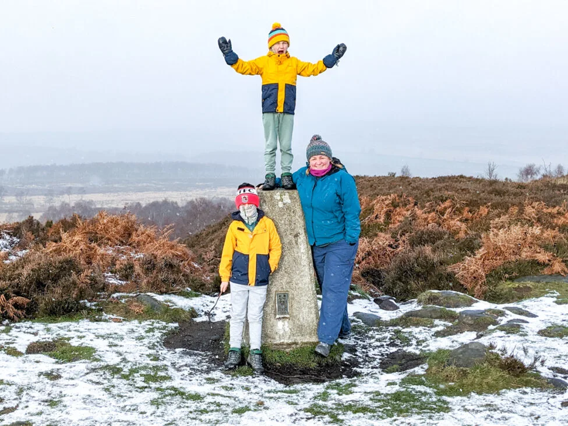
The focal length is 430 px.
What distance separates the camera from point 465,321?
247 inches

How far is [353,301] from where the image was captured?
26.8 ft

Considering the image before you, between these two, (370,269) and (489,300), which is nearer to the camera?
(489,300)

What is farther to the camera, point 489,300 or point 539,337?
point 489,300

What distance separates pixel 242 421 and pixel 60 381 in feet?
6.63

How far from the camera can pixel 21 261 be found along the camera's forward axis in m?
7.81

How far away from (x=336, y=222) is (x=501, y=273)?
466 cm

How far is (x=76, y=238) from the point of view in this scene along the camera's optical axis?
31.1ft

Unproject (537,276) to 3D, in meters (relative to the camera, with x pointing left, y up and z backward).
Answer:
(-4.86, -1.22, -8.26)

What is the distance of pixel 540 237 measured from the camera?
929 cm

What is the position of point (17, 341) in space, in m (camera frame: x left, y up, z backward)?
(3.35, -1.62, -5.35)

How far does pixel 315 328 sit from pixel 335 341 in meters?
0.36

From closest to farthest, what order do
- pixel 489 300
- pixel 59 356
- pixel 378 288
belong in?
pixel 59 356 → pixel 489 300 → pixel 378 288

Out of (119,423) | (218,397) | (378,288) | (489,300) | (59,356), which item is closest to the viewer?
(119,423)

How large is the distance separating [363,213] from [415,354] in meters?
8.24

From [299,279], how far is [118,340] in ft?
8.39

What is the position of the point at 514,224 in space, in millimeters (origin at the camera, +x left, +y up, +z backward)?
(-5547, -280, -10362)

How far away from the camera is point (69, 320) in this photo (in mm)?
6351

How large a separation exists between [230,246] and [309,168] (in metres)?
1.52

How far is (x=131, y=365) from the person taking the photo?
4881 millimetres

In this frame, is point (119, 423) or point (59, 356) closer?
point (119, 423)

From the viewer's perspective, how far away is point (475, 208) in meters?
12.0

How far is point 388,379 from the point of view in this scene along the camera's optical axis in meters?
4.70
